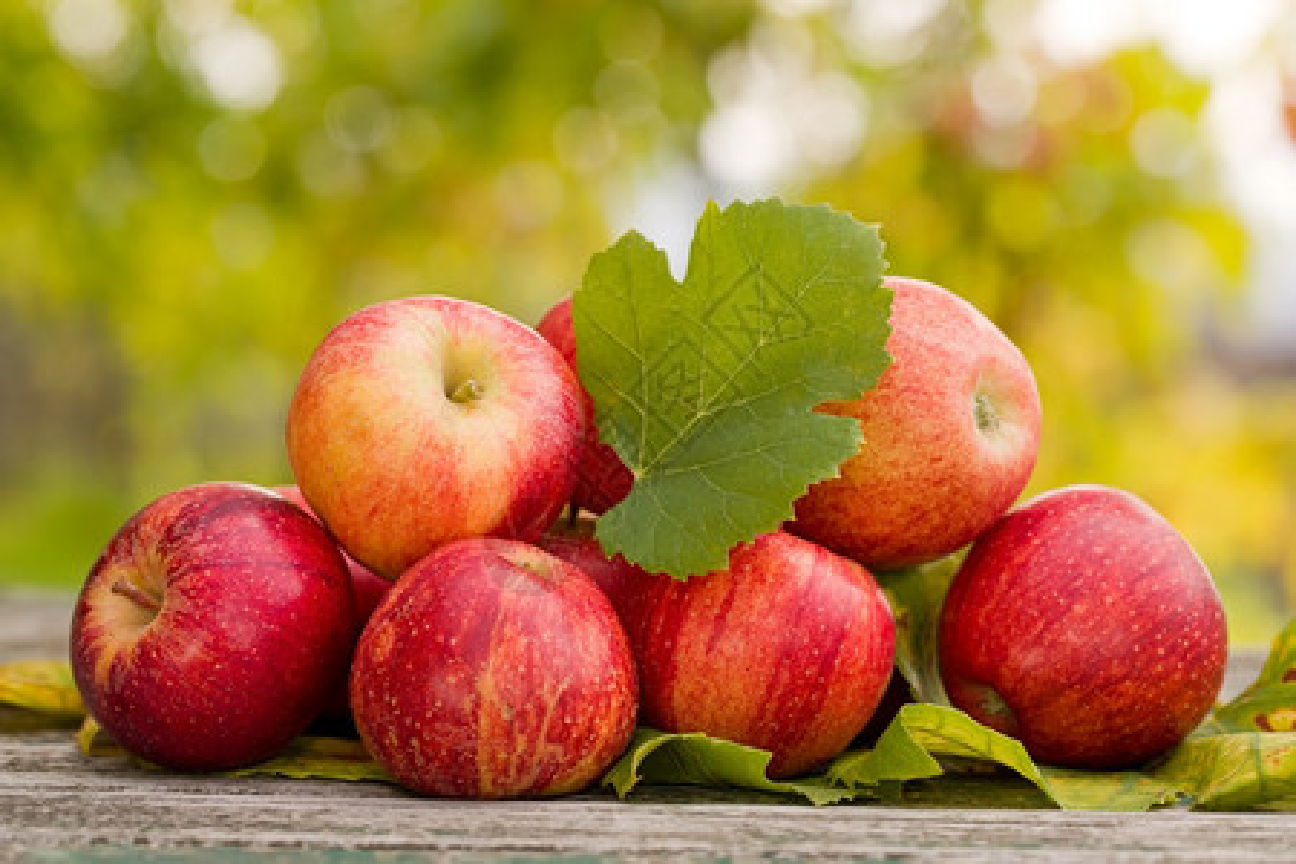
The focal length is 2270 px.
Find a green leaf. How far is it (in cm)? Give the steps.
Pixel: (730, 372)
Edge pixels: (637, 563), (810, 208)
Size in pixels = sqrt((810 - 637)**2 + (563 - 208)**2) = 395 px
Real size ~ 10.1 cm
Depth = focal length * real size / size in pixels = 2270 * 10.1 / 395 = 58.0 cm
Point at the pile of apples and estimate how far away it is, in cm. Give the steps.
Pixel: (600, 643)
Edge pixels: (82, 591), (1205, 574)
Size in pixels = sqrt((1205 - 82)**2 + (591 - 574)**2) = 1123 px
Real size ~ 28.7 cm
Depth = focal length * real size / size in pixels = 2270 * 28.7 / 1123 = 58.0 cm
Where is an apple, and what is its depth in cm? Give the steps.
Pixel: (433, 430)
Edge pixels: (289, 450), (583, 410)
Size in pixels = sqrt((583 - 289)**2 + (450 - 410)**2) = 297 px
Real size ~ 7.6 cm
Depth = focal length * real size / size in pixels = 2270 * 7.6 / 297 = 58.1 cm
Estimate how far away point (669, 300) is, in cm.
58.7
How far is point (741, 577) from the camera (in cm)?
57.6
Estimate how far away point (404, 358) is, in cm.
58.0
